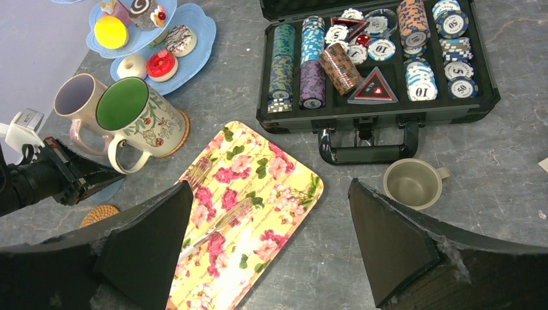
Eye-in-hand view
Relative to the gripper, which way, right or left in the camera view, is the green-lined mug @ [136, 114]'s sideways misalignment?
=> left
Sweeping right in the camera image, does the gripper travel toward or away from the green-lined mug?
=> away from
